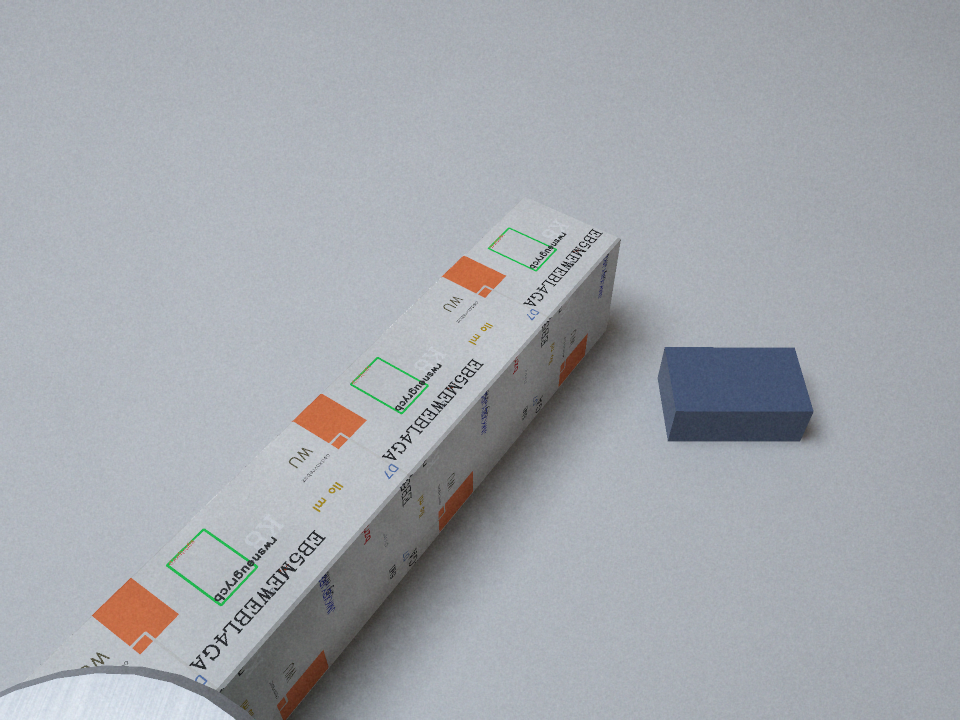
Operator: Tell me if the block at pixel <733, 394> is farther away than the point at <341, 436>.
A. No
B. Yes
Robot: B.
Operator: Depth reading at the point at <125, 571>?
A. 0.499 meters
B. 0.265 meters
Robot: B.
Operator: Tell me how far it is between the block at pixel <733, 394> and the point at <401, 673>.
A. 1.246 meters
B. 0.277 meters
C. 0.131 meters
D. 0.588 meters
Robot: C.
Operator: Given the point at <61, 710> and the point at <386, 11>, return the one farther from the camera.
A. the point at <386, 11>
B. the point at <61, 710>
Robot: A.
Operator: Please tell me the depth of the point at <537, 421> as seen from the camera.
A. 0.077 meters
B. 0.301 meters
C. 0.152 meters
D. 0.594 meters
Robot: B.
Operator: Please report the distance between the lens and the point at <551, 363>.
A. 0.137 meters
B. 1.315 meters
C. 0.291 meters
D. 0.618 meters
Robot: C.
